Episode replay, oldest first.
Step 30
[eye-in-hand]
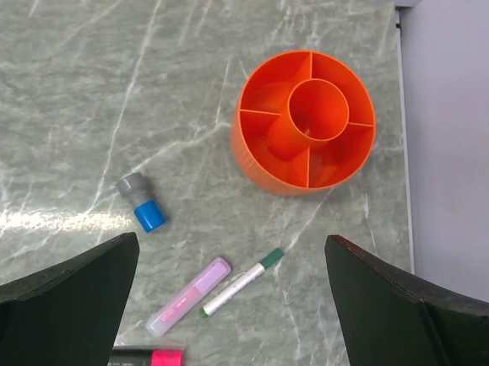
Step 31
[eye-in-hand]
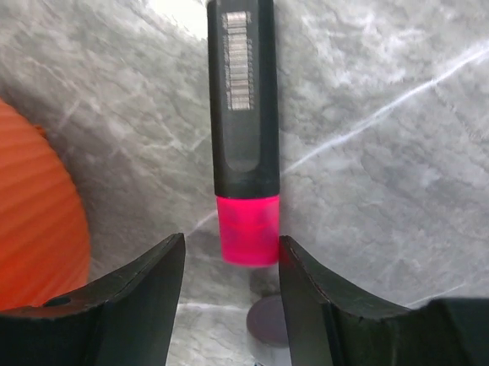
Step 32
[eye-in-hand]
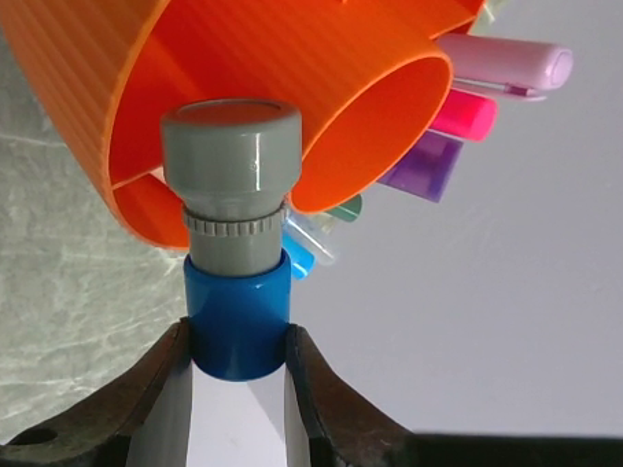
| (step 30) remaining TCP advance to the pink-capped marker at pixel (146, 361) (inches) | 0.6 |
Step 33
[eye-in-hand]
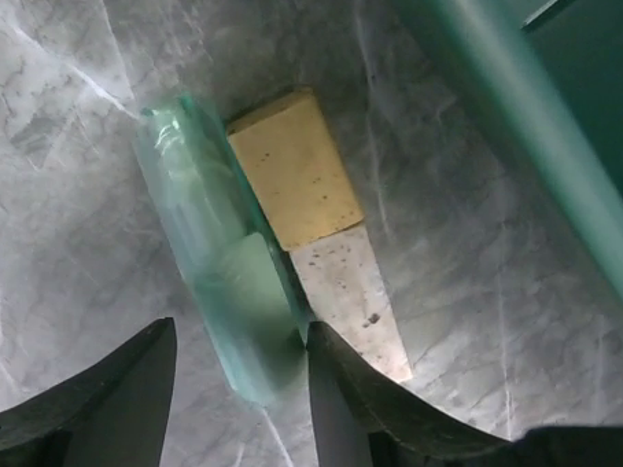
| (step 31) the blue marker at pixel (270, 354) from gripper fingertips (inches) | 2.2 |
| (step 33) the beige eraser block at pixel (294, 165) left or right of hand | right |
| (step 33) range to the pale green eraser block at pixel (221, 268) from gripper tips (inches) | 1.0 |
